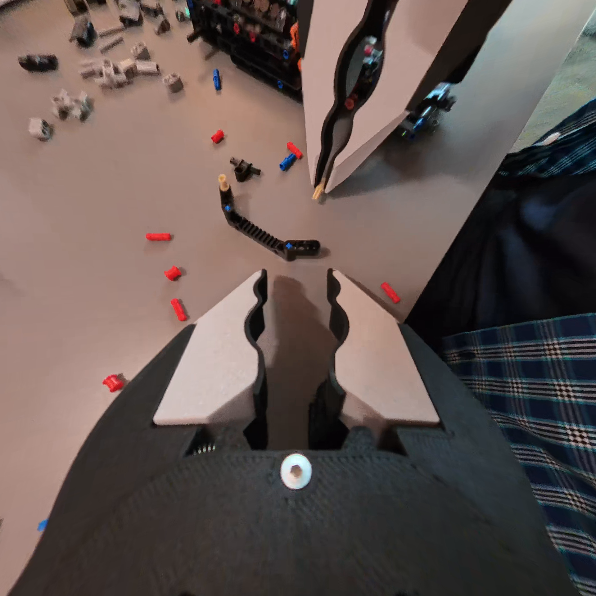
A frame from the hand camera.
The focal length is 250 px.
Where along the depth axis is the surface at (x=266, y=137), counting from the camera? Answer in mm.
198 mm

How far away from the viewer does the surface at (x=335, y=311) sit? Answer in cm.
10.3 cm

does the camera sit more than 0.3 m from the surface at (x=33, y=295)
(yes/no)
no

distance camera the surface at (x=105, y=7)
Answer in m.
0.234 m

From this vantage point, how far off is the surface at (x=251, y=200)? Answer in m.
0.183 m

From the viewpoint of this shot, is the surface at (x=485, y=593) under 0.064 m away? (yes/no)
yes

